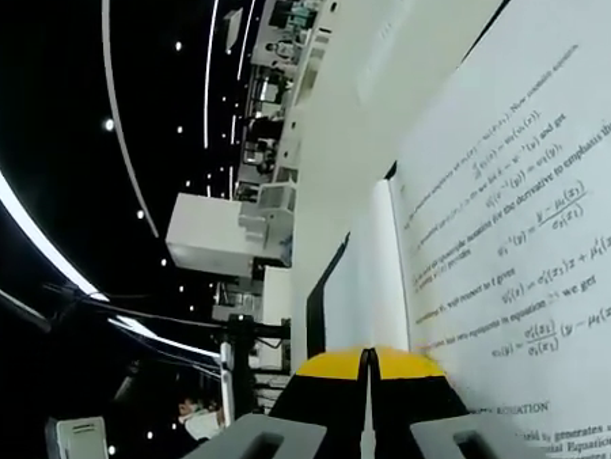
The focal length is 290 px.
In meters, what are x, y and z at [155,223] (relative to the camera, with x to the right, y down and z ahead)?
(-2.451, -0.086, 4.195)

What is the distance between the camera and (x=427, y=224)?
0.347 ft

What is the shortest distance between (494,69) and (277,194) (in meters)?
3.217

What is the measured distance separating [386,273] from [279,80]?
5883mm

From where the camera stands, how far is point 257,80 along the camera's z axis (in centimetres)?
521.7

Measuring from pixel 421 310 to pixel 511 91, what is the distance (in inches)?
3.37

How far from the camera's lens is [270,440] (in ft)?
0.178

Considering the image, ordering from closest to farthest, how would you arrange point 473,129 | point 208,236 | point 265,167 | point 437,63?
point 473,129
point 437,63
point 208,236
point 265,167

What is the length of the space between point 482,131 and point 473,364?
0.075m

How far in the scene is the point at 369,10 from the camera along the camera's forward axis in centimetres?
30.6

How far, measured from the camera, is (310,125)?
700 millimetres

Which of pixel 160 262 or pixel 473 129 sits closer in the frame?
pixel 473 129

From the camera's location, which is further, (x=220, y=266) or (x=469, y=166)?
(x=220, y=266)

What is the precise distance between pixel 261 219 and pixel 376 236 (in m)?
3.635

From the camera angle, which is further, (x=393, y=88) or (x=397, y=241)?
(x=393, y=88)

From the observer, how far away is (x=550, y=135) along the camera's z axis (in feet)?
0.164

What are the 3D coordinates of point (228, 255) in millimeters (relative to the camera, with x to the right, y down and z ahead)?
(-1201, 405, 4341)

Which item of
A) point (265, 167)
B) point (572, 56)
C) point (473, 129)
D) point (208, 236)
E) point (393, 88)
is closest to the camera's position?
point (572, 56)

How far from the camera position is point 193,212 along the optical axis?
14.879ft

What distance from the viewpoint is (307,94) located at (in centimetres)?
246.5

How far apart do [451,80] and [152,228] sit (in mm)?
4754

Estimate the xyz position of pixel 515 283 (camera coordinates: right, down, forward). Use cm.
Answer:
(5.3, 1.4, 5.8)

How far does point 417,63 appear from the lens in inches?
6.06
